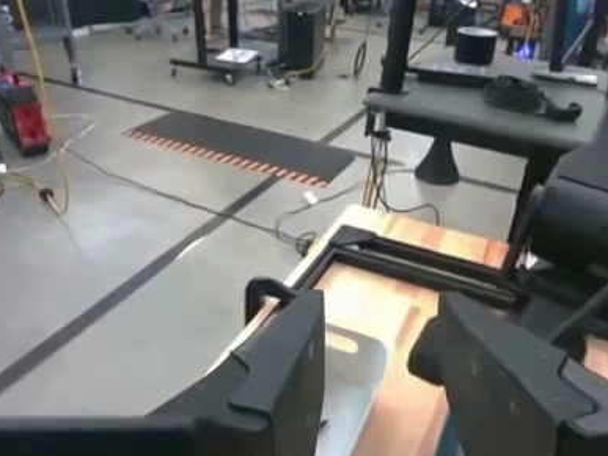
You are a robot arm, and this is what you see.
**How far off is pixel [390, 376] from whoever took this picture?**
approximately 0.60 metres

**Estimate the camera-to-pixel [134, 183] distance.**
approximately 2.82 metres

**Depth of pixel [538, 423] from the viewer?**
approximately 0.06 metres

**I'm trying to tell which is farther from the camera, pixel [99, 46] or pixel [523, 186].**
pixel [99, 46]

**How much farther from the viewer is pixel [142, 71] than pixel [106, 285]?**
approximately 2.42 metres

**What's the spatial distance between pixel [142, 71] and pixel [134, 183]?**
approximately 2.09 metres

